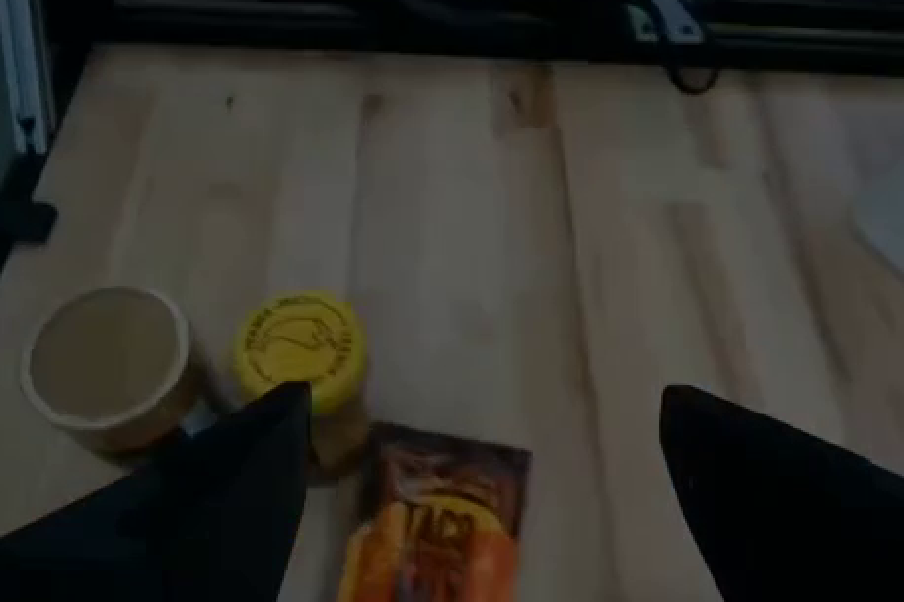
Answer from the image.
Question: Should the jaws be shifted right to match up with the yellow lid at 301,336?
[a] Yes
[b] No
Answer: [b] No

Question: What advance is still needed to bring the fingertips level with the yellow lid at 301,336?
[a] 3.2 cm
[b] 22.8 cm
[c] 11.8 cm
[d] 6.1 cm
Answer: [c] 11.8 cm

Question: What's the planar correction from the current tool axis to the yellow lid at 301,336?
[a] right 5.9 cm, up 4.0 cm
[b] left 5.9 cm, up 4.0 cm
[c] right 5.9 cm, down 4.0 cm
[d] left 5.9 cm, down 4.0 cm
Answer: [d] left 5.9 cm, down 4.0 cm

